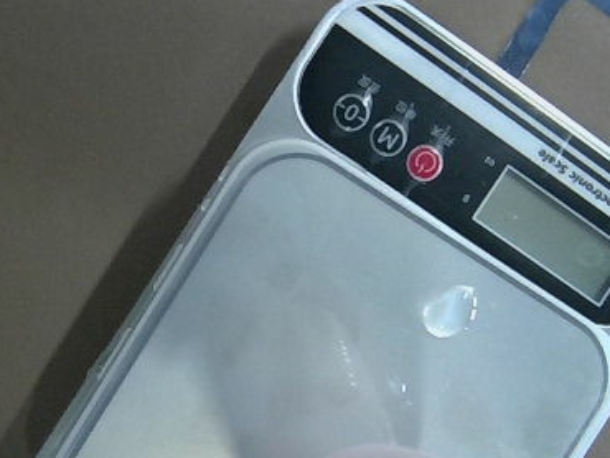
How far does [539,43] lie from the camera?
0.279m

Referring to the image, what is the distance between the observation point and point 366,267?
23.9cm

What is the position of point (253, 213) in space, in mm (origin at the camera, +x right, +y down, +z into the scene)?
(-16, -5, 232)

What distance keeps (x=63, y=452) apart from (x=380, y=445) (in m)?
0.098

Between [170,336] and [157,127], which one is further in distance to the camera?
[157,127]

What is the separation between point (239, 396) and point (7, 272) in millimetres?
90

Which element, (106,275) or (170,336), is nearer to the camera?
(170,336)

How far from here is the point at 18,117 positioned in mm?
248

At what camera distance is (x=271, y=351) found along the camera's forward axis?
0.236 meters

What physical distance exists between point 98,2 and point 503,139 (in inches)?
5.54

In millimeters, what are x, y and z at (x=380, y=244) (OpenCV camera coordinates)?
(23, 5, 239)

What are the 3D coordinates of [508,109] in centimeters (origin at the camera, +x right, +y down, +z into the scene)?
(6.6, -3.9, 25.8)

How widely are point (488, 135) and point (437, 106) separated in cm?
2.0

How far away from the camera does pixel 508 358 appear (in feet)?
0.817

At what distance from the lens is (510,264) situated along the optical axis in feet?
0.857

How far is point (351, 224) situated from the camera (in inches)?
9.35

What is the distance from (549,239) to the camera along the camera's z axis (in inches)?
10.36

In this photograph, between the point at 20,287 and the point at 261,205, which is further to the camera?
the point at 20,287

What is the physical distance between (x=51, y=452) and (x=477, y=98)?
6.92 inches

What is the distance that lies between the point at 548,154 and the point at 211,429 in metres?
0.141

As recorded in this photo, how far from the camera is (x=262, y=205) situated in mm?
232
